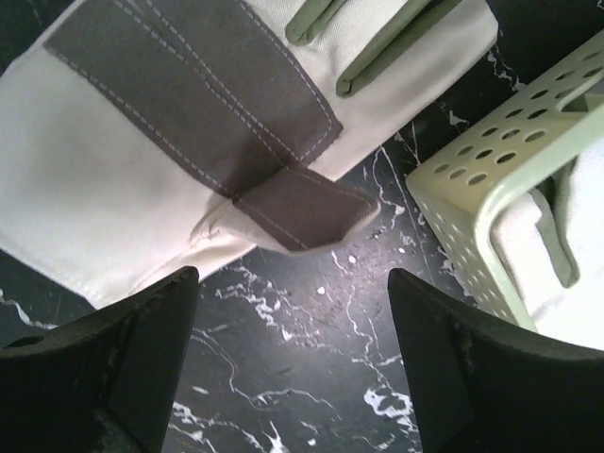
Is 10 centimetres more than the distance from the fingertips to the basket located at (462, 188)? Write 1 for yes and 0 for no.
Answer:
1
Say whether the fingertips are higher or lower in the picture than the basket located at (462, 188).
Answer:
lower
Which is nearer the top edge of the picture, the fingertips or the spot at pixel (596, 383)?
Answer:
the fingertips
